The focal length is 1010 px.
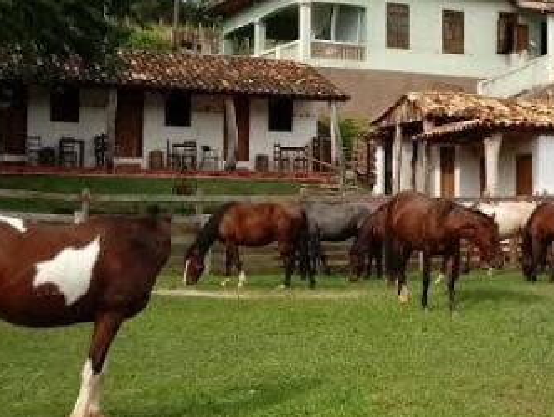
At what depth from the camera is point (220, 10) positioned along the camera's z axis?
43.7 m

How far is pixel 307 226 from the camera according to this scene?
1790 cm

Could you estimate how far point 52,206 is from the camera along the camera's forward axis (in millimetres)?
24489

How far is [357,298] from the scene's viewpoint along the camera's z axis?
15.6 m

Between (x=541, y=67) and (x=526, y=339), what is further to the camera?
(x=541, y=67)

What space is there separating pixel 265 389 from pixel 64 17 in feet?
45.3

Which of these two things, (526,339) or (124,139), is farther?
(124,139)

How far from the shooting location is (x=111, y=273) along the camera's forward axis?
25.3 feet

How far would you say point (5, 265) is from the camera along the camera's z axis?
747 cm

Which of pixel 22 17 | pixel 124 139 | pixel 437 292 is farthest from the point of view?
pixel 124 139

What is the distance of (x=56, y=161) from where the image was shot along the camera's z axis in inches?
1254

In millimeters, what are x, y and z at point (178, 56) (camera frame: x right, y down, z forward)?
(-3433, -5288, 34896)

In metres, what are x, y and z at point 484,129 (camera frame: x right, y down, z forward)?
(4.94, -1.88, 24.05)

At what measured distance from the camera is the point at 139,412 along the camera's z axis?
8332 mm

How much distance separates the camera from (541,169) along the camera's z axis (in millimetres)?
24352

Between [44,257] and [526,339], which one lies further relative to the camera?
[526,339]

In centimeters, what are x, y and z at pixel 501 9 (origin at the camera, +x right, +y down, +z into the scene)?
(924, -819, 4122)

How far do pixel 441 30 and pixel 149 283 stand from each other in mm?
34090

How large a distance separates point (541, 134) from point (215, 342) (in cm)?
1475

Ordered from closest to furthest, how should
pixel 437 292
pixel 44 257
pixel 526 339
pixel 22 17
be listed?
pixel 44 257
pixel 526 339
pixel 437 292
pixel 22 17

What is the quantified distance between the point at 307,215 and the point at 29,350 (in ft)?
26.6

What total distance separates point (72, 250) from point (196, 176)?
23845 mm

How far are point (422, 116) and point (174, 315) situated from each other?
545 inches
